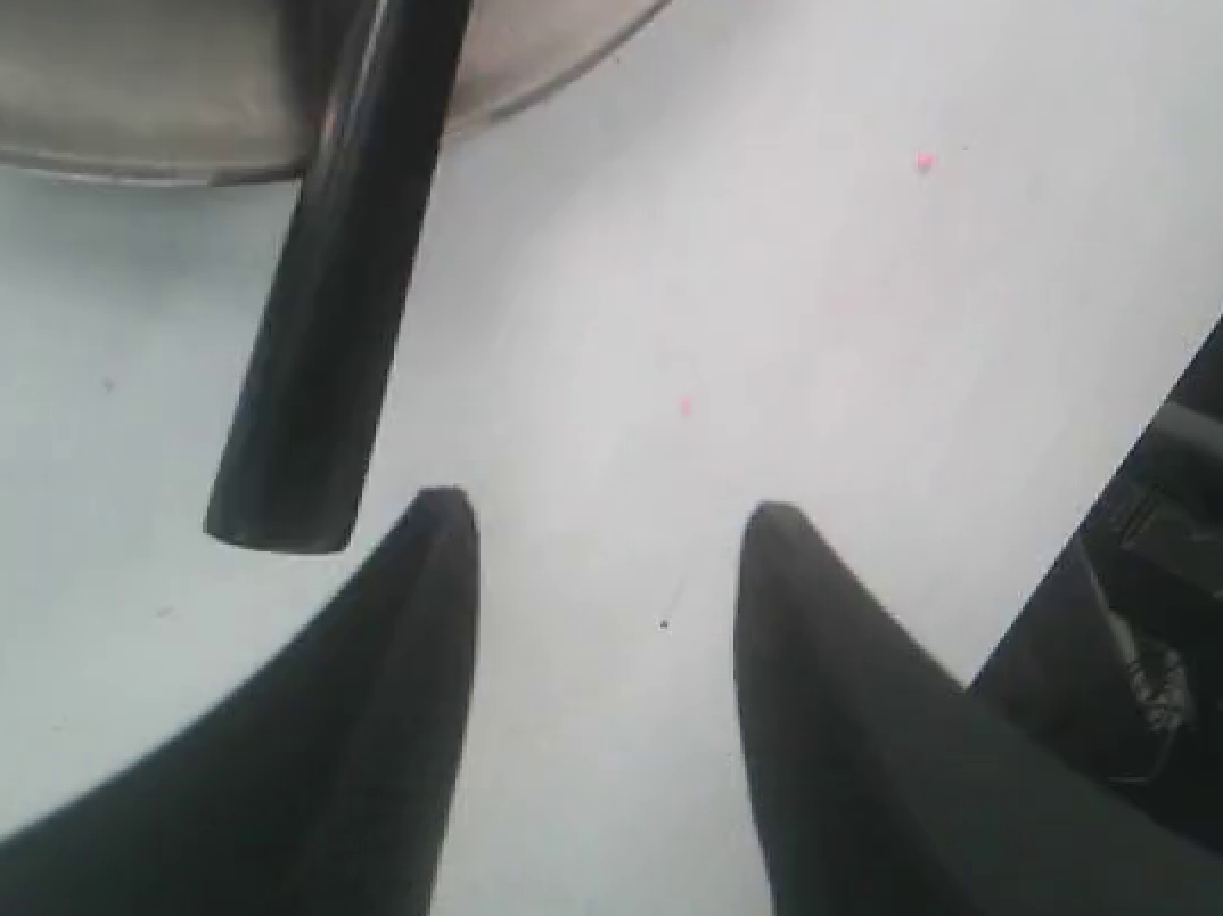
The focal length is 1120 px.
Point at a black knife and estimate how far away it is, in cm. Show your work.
Pixel: (354, 229)
Opposite edges: (305, 173), (426, 205)
Size in pixels = √((426 - 305)² + (205 - 173)²) = 125 px
Physical size ≈ 2.0 cm
Depth = focal length · physical size / size in pixels = 1120 · 2.0 / 125 = 17.9 cm
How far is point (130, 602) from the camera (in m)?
0.205
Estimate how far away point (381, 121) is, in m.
0.180
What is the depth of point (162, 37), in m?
0.179
